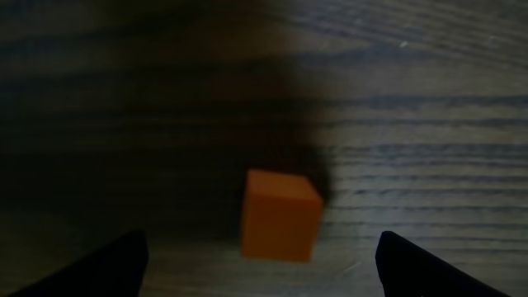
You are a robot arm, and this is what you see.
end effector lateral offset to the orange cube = right: 0.8 cm
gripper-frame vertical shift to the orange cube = up: 1.7 cm
